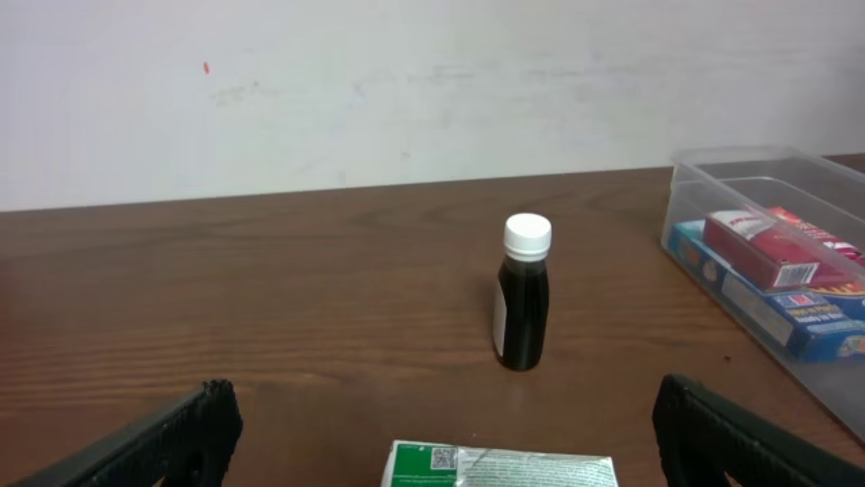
the bottle near (521, 286) width (real) (centimetres):
3.4
distant one of the container near (767, 183), the bottle near (521, 286):
container
